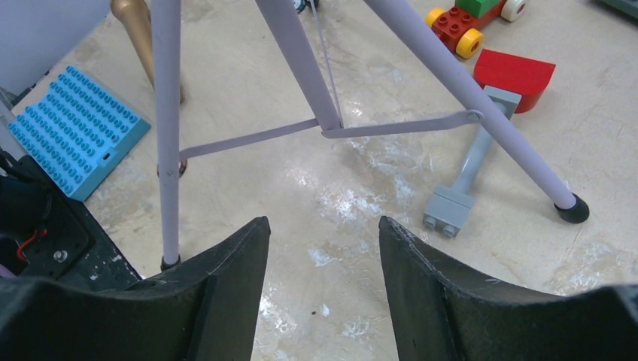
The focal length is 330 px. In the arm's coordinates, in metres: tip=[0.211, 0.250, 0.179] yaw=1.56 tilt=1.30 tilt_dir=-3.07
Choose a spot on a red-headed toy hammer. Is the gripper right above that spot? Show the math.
Red-headed toy hammer: at (514, 74)
Spot straight below the gripper: (370, 295)
Gap right in the picture ≈ 0.148 m
Gap up in the picture ≈ 0.177 m
Picture right, in the arm's axes = (cos(yaw), sin(yaw)) = (cos(1.56), sin(1.56)) = (0.011, 1.000)
Picture up, in the arm's axes = (-sin(yaw), cos(yaw)) = (-1.000, 0.011)
Move = gap right × picture right + gap up × picture up = 0.148 × (0.011, 1.000) + 0.177 × (-1.000, 0.011) = (-0.175, 0.150) m
Target = tip + move = (0.211, 0.250) + (-0.175, 0.150) = (0.036, 0.400) m
Distance to move = √((-0.175)² + 0.150²) = 0.230 m
Lined up (within 0.02 m)? 0.230 ≥ 0.02, so no
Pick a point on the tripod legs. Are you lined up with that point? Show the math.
Tripod legs: at (166, 128)
Spot straight below the gripper: (370, 295)
Gap right in the picture ≈ -0.097 m
Gap up in the picture ≈ 0.077 m
Picture right, in the arm's axes = (cos(yaw), sin(yaw)) = (cos(1.56), sin(1.56)) = (0.011, 1.000)
Picture up, in the arm's axes = (-sin(yaw), cos(yaw)) = (-1.000, 0.011)
Move = gap right × picture right + gap up × picture up = -0.097 × (0.011, 1.000) + 0.077 × (-1.000, 0.011) = (-0.078, -0.096) m
Target = tip + move = (0.211, 0.250) + (-0.078, -0.096) = (0.133, 0.154) m
Distance to move = √((-0.078)² + (-0.096)²) = 0.124 m
Lined up (within 0.02 m)? 0.124 ≥ 0.02, so no
